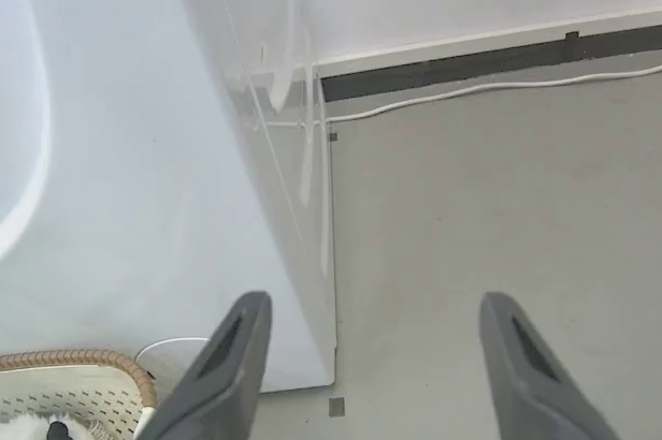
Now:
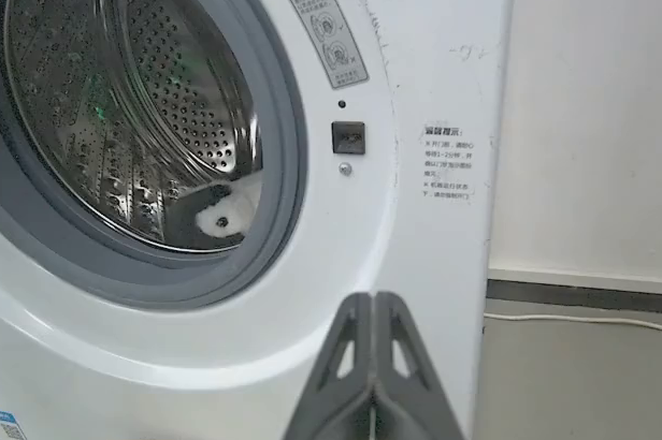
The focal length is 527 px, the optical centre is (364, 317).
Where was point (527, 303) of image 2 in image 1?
[376, 94]
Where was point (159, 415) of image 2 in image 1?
out of view
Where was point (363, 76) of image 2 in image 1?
out of view
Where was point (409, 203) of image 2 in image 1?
out of view
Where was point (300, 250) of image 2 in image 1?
out of view
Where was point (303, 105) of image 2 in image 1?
out of view
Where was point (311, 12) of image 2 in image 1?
out of view
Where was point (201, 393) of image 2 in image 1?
out of view
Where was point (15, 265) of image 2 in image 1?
out of view
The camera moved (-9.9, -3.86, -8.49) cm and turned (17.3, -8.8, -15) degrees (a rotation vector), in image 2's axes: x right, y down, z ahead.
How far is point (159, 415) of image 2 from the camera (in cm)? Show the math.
In image 1: out of view, so can't triangulate
Depth ~ 55.6 cm
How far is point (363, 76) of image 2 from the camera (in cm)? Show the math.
In image 1: out of view, so can't triangulate
Depth ~ 34.3 cm
